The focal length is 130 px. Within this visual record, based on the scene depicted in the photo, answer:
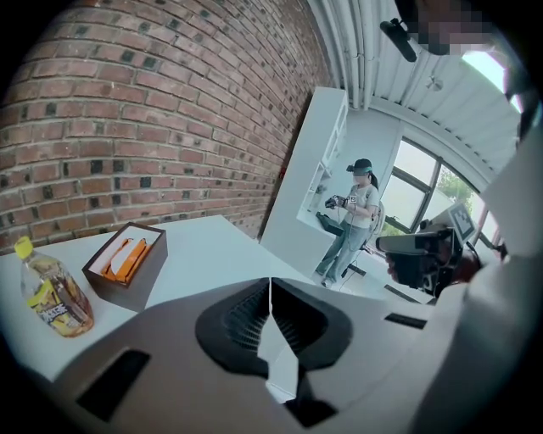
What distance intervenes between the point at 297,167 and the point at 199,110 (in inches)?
31.10

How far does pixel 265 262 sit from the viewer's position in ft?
1.555

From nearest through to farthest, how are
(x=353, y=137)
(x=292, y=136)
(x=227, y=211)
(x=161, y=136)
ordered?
(x=161, y=136) → (x=227, y=211) → (x=292, y=136) → (x=353, y=137)

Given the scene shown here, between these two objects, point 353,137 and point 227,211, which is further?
point 353,137

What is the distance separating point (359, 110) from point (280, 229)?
2.301 meters

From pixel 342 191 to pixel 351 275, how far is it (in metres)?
1.425

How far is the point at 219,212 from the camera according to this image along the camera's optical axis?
738 mm

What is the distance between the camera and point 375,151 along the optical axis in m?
1.548

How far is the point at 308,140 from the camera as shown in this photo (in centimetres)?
91.2

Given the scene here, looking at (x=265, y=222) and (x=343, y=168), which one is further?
(x=343, y=168)

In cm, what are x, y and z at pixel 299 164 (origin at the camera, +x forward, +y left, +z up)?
(98.0, -23.3, 42.1)

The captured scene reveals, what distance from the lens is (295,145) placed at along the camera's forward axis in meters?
0.967

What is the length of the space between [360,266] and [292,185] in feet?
6.421

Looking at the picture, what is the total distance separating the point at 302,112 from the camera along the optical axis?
92.2 cm

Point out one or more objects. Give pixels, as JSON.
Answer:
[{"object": "box", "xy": [126, 261]}, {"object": "bottle", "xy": [53, 293]}]

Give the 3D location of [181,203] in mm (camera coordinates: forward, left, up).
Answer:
(514, 406, 59)

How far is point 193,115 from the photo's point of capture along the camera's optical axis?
0.373 m

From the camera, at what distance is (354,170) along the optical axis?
1145mm
